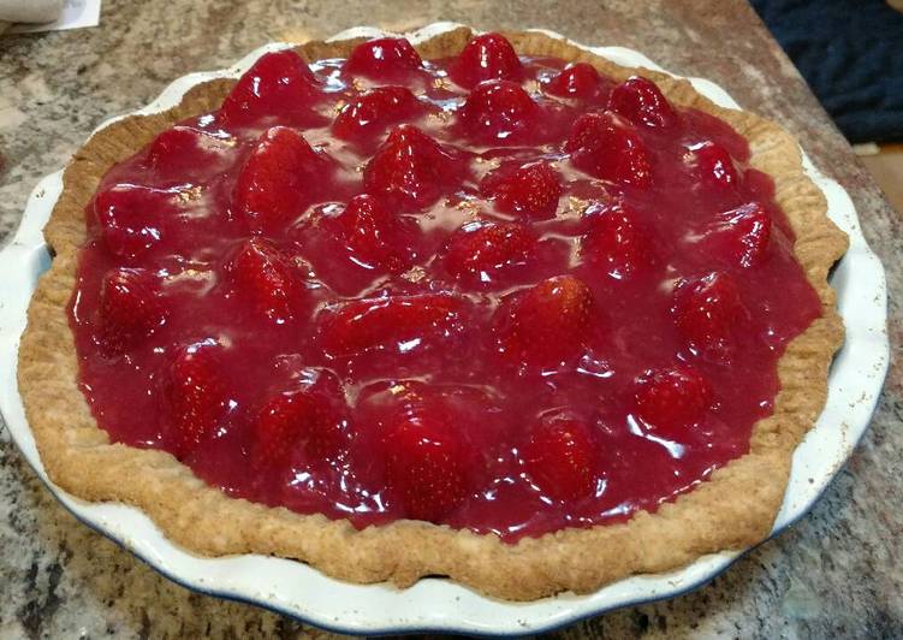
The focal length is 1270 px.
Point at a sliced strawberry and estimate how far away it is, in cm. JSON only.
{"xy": [392, 324], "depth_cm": 39.4}
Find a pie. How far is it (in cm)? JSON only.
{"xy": [440, 316], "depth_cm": 39.8}
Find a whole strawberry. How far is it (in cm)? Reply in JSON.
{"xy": [195, 395], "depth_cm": 37.4}
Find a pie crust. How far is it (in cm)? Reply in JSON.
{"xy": [433, 545], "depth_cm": 34.9}
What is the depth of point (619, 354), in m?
0.399
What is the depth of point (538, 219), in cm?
44.3
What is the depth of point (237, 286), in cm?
41.0
